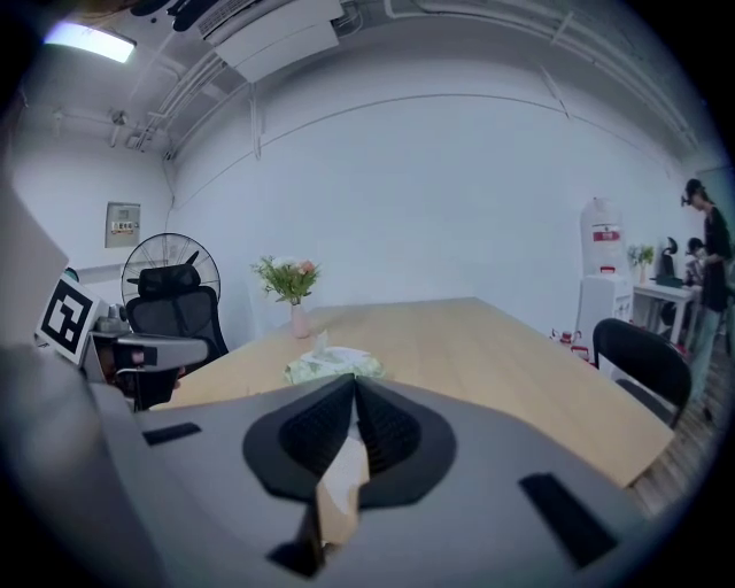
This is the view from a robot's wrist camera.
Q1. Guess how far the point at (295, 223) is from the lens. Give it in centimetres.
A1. The distance between the lens and the point at (295, 223) is 110.7cm.

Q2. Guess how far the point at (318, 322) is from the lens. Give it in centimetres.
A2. The distance between the lens and the point at (318, 322) is 78.2cm.

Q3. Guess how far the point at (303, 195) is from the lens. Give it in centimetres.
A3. The distance between the lens and the point at (303, 195) is 106.5cm.

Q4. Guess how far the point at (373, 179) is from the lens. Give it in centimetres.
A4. The distance between the lens and the point at (373, 179) is 94.5cm.

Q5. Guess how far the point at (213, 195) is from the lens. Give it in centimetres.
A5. The distance between the lens and the point at (213, 195) is 128.5cm.

